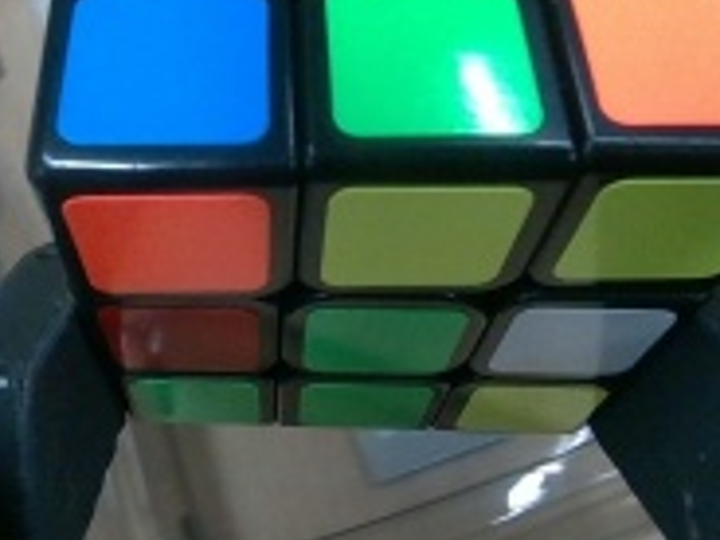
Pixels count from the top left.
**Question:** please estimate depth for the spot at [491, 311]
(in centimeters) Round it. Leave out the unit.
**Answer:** 8

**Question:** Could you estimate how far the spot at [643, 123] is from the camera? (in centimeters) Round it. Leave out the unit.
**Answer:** 6

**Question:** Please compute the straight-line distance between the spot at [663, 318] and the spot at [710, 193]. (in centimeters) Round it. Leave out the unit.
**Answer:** 2

